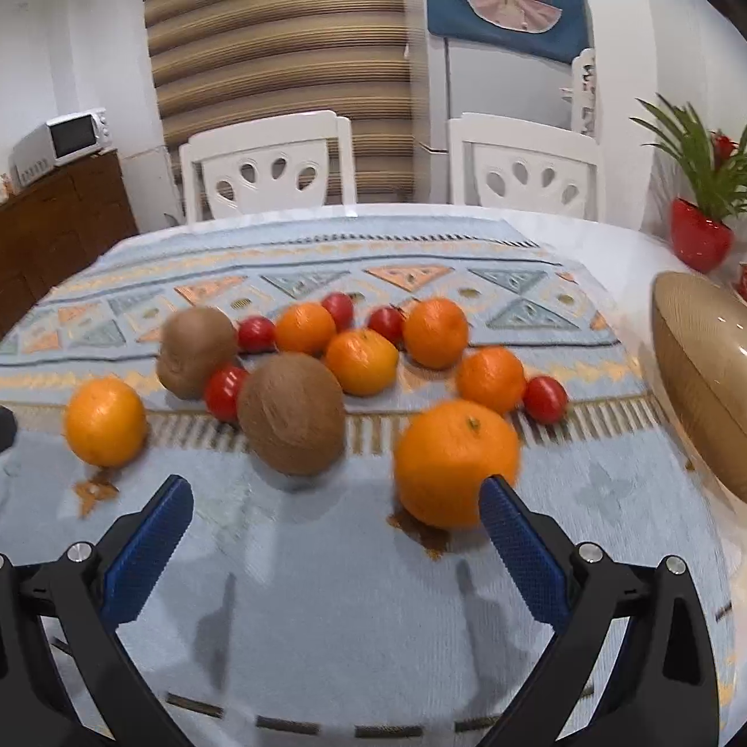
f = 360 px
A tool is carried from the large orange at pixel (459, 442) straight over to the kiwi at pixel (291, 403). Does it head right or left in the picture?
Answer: Left
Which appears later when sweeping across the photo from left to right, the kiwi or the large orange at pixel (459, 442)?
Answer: The large orange
